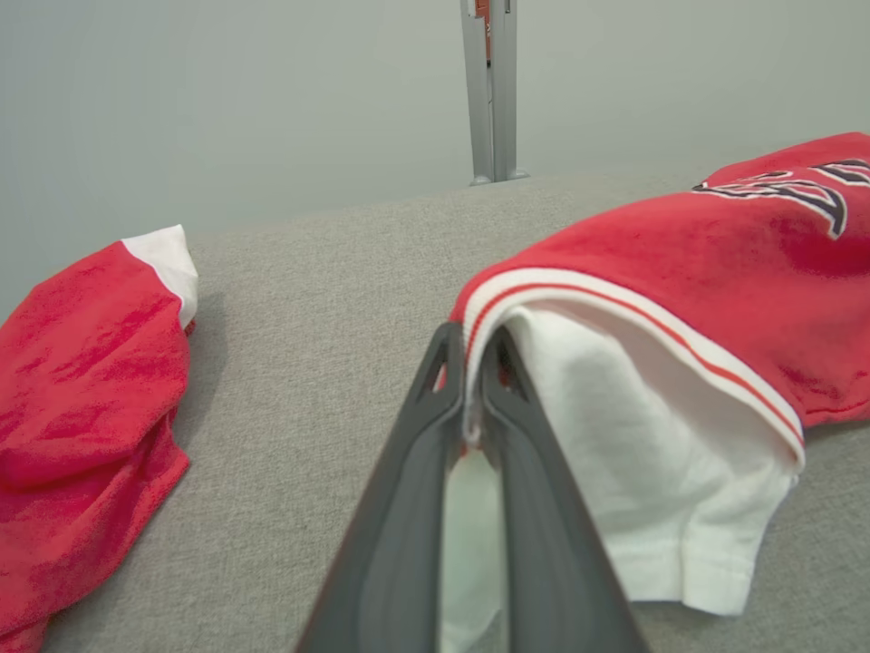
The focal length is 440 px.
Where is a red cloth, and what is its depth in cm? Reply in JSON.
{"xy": [843, 259], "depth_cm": 18.2}
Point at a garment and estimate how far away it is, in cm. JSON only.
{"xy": [33, 463], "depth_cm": 16.1}
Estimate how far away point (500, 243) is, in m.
0.309
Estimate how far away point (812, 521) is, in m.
0.158
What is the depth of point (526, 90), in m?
0.655
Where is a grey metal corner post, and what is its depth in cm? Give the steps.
Position in the image: (488, 73)
Opposite edges: (468, 92), (515, 90)
Size in pixels = sqrt((515 - 468)^2 + (92 - 90)^2) = 47 px
Physical size ≈ 7.1 cm
Depth = focal length * physical size / size in pixels = 440 * 7.1 / 47 = 66.5 cm
